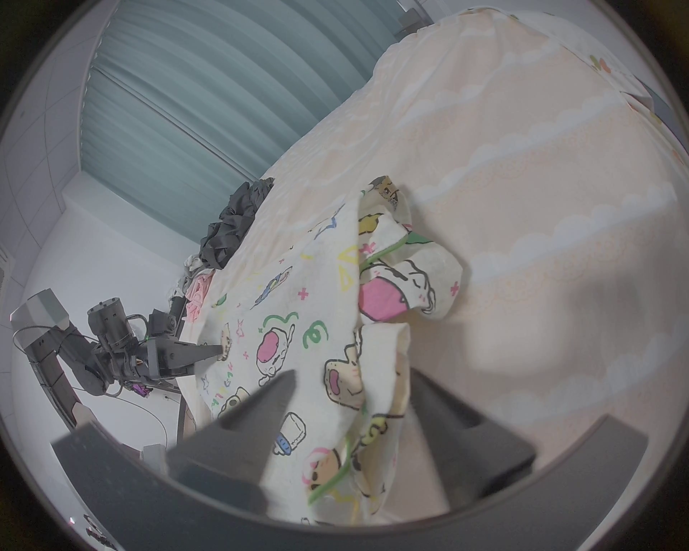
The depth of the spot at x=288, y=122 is 108.7 centimetres.
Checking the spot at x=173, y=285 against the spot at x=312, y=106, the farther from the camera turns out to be the spot at x=173, y=285.
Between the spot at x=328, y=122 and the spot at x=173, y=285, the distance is 270.5 centimetres.
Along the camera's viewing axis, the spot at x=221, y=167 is 136.1 centimetres out.
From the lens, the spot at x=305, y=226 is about 26.9 centimetres away.
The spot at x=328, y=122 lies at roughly 67.8 centimetres from the camera.
